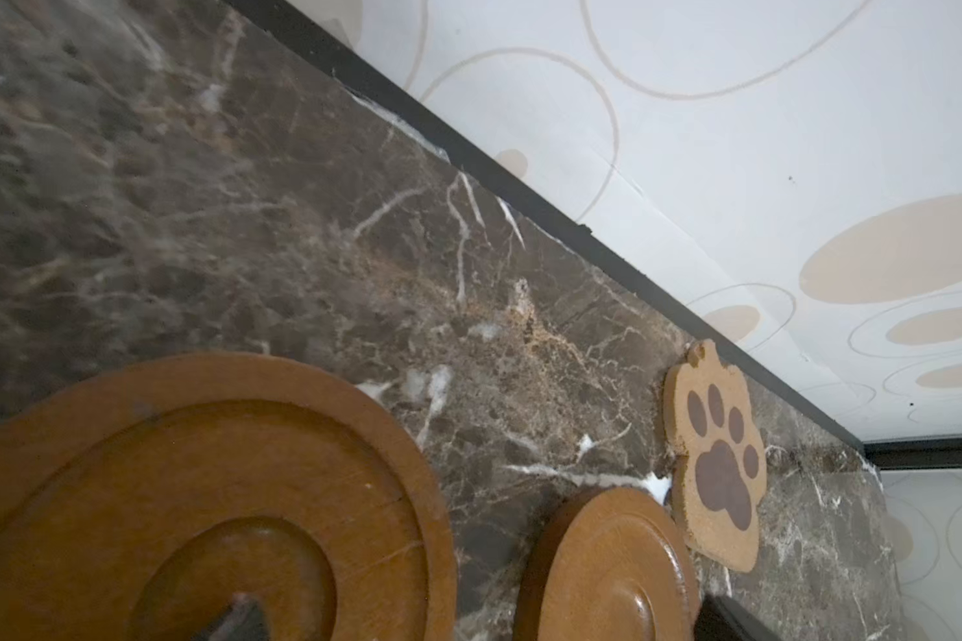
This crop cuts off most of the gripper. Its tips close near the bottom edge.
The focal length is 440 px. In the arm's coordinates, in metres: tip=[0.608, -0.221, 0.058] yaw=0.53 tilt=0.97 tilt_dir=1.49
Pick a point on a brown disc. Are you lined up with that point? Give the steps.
Brown disc: at (198, 478)
Spot straight below the gripper: (400, 605)
Error right in the picture ≈ -0.051 m
Error up in the picture ≈ 0.030 m
Picture right, in the arm's axes = (cos(yaw), sin(yaw)) = (cos(0.53), sin(0.53)) = (0.863, 0.506)
Picture up, in the arm's axes = (-sin(yaw), cos(yaw)) = (-0.506, 0.863)
Move = error right * picture right + error up * picture up = -0.051 * (0.863, 0.506) + 0.030 * (-0.506, 0.863) = (-0.059, 0.000) m
Target = tip + move = (0.608, -0.221) + (-0.059, 0.000) = (0.549, -0.221) m
Length of the move = sqrt((-0.059)^2 + 0.000^2) = 0.059 m
Lined up (within 0.02 m)? 0.059 >= 0.02, so no
